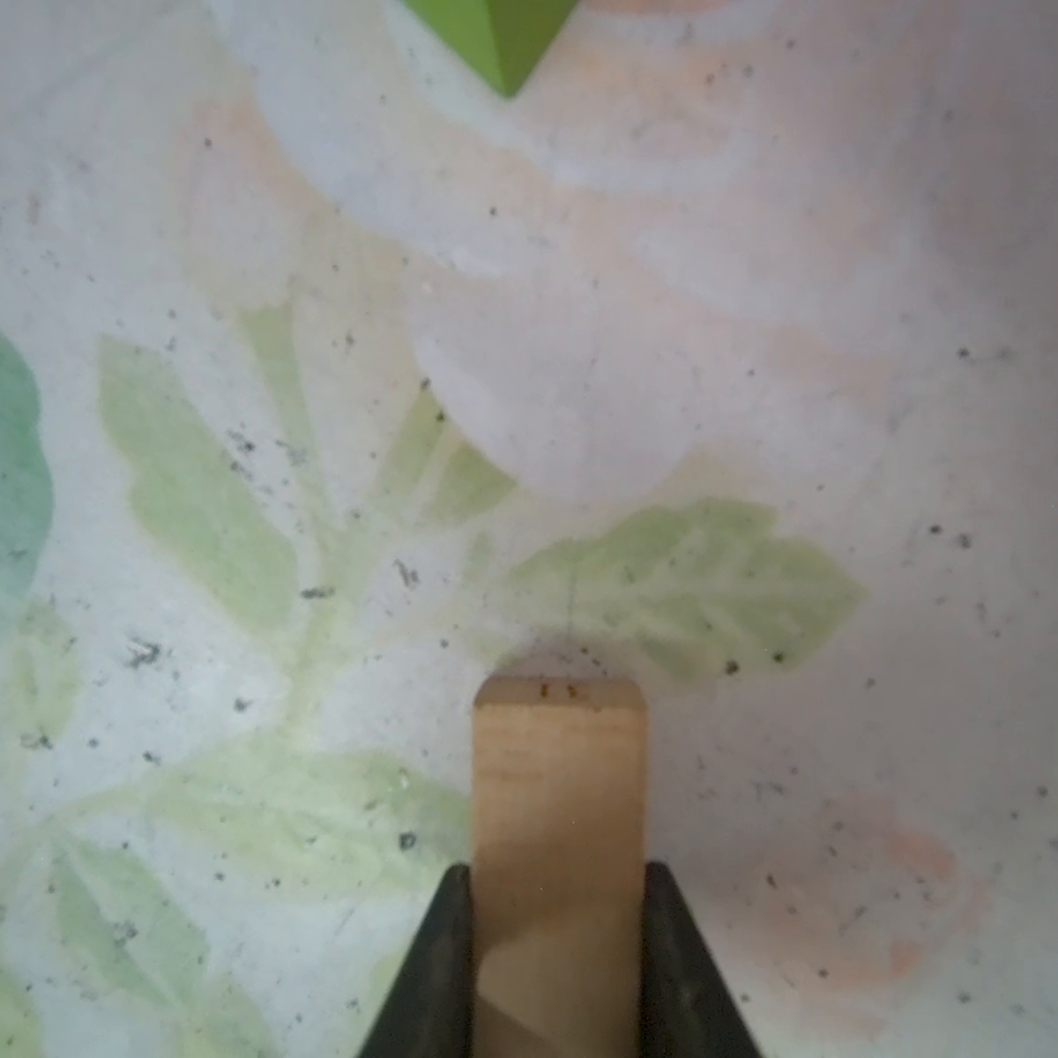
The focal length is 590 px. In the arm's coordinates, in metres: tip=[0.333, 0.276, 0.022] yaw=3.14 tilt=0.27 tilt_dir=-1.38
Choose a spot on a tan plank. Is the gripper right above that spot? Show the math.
Tan plank: pixel (556, 778)
Where the gripper would land: (549, 900)
Offset right in the image ≈ 0.001 m
Offset up in the image ≈ 0.024 m
Image right, in the arm's axes = (cos(yaw), sin(yaw)) = (cos(3.14), sin(3.14)) = (-1.000, 0.002)
Image up, in the arm's axes = (-sin(yaw), cos(yaw)) = (-0.002, -1.000)
Move = offset right * image right + offset up * image up = 0.001 * (-1.000, 0.002) + 0.024 * (-0.002, -1.000) = (-0.001, -0.024) m
New position = tip + move = (0.333, 0.276) + (-0.001, -0.024) = (0.332, 0.252) m
Distance to move = sqrt((-0.001)^2 + (-0.024)^2) = 0.024 m
Lined up (within 0.02 m)? 0.024 >= 0.02, so no
